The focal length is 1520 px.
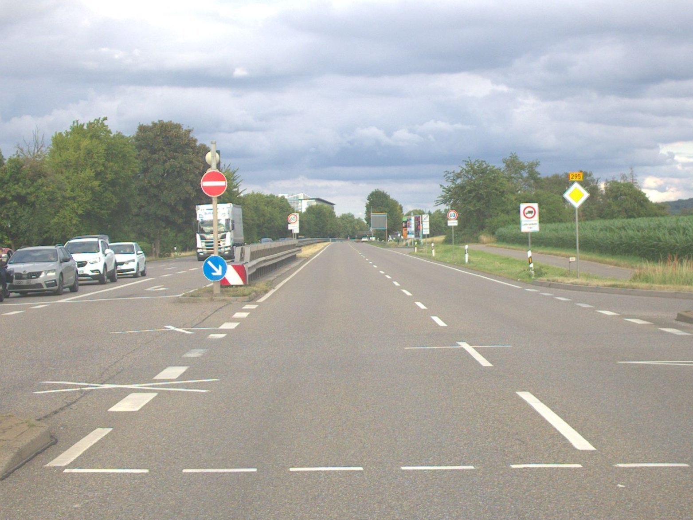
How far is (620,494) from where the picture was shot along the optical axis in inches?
354

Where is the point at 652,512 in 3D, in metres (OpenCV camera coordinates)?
(1.69, 1.38, 8.37)

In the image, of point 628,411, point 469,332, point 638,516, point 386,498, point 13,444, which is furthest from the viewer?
point 469,332

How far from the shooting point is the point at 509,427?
39.2 feet

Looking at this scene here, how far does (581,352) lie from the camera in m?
20.0

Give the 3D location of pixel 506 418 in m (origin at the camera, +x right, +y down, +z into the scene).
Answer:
(1.33, 1.31, 12.70)

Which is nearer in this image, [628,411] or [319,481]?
[319,481]

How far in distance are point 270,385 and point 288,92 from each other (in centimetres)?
2006

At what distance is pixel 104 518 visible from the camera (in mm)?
8233

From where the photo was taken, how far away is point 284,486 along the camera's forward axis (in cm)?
933

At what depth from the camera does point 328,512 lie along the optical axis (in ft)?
27.5

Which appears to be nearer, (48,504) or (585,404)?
(48,504)

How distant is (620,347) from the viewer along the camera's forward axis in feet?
68.3

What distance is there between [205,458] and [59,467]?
3.42ft

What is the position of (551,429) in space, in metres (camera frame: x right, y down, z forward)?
(1.61, 1.32, 11.96)

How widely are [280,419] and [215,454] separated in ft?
6.62

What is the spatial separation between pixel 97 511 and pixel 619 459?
375cm

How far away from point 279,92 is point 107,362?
17183 mm

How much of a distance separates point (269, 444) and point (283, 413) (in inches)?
77.5

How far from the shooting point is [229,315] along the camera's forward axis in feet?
93.1

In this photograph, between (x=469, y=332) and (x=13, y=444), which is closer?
(x=13, y=444)

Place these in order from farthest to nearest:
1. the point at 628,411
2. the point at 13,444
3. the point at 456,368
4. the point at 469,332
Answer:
the point at 469,332
the point at 456,368
the point at 628,411
the point at 13,444

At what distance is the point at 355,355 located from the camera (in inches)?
762
